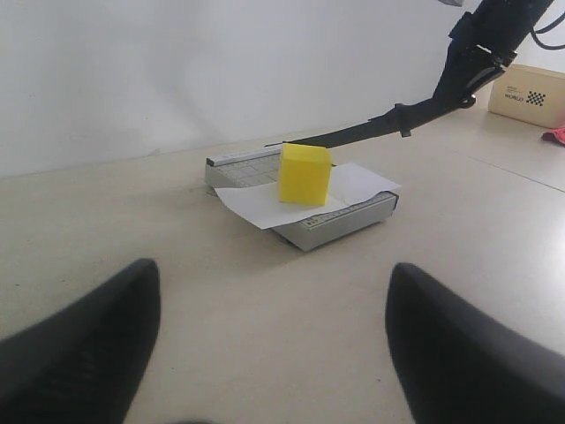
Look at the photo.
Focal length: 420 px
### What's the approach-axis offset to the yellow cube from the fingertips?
About 40.6 cm, forward only.

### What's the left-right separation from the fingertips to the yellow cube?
Just about 4.2 cm to the right.

